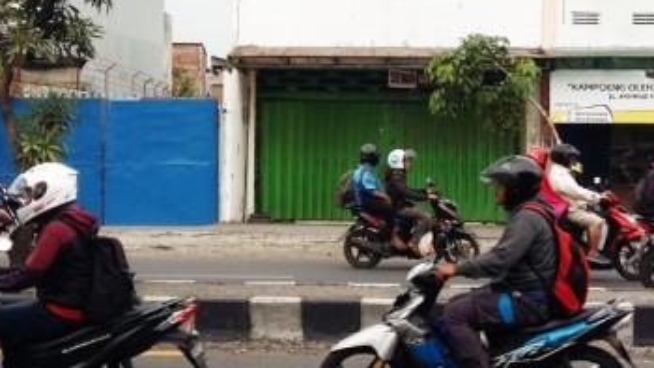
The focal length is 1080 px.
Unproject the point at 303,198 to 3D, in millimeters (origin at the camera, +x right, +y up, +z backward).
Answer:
(-405, -258, -19102)

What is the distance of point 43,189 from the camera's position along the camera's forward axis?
17.0 ft

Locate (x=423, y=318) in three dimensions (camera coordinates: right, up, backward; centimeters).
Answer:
(51, -70, -567)

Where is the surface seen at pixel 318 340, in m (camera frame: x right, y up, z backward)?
(-0.06, -1.22, -8.49)

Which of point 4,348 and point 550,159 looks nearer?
point 4,348

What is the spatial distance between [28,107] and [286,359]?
1083 centimetres

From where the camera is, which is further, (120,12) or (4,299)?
(120,12)

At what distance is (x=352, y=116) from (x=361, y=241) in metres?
6.07

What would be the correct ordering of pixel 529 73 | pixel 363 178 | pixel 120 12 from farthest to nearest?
pixel 120 12
pixel 529 73
pixel 363 178

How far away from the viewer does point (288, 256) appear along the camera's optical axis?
14855mm

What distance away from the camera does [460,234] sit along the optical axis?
40.0 ft

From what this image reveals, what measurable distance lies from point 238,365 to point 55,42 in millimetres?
8459

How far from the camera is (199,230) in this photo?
1790cm

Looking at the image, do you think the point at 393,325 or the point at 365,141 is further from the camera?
the point at 365,141

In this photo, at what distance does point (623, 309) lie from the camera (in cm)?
549

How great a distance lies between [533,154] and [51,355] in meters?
5.18

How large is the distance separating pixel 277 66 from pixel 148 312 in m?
13.5

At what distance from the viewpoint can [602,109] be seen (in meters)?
18.1

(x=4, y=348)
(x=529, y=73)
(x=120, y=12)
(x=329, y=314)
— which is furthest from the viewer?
(x=120, y=12)

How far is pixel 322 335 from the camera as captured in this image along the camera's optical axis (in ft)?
27.9

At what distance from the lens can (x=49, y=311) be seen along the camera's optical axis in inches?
204

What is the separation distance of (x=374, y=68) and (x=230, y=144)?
9.29 feet

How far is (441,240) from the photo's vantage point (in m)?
11.8
